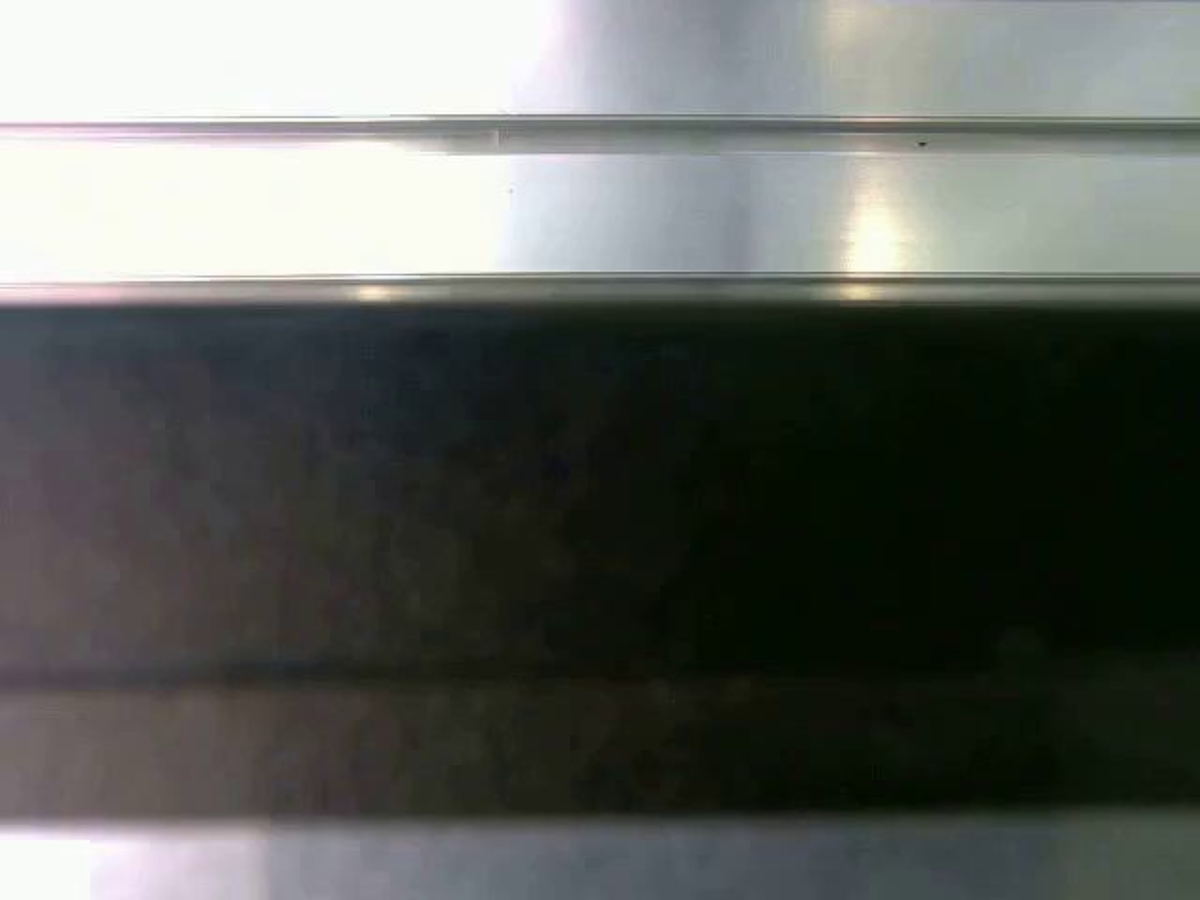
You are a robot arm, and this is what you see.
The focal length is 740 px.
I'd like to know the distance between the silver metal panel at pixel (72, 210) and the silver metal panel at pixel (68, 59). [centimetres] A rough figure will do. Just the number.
4
